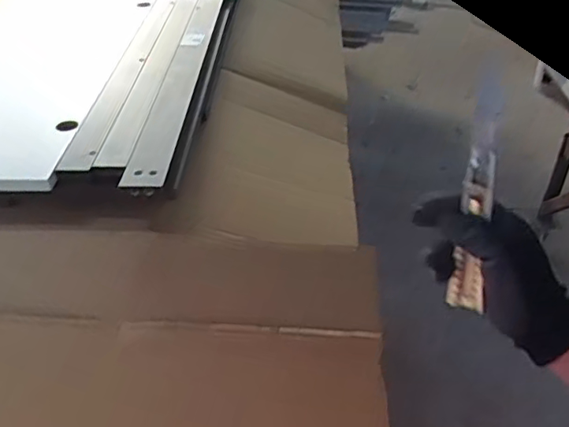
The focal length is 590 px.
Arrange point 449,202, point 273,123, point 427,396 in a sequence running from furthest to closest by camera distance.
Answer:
point 427,396
point 273,123
point 449,202

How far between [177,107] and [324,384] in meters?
0.49

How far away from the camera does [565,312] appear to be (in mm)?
455

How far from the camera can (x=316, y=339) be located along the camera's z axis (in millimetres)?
704

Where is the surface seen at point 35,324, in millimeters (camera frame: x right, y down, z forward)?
(-283, 126, 672)

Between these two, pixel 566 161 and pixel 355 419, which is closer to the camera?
pixel 355 419

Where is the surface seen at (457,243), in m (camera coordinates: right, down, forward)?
(0.147, 0.025, 0.504)

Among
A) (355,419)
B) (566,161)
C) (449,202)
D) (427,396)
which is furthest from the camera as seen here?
(566,161)

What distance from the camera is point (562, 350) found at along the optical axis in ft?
1.48

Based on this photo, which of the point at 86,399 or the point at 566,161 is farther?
the point at 566,161

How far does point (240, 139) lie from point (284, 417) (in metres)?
0.58

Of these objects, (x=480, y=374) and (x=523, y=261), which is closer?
(x=523, y=261)

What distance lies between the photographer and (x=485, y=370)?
5.617ft

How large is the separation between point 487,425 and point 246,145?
3.537 feet

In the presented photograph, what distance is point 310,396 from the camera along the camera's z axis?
29.35 inches

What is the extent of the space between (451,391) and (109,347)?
48.64 inches

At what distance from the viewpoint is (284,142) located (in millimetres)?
1189

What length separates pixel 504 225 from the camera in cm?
48.8

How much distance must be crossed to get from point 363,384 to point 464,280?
0.890ft

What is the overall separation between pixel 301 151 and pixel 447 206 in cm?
71.9

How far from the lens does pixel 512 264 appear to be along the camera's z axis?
46.7 centimetres

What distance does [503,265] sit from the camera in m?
0.47

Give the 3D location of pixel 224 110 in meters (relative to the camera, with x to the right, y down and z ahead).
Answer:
(-0.112, -0.194, 1.115)
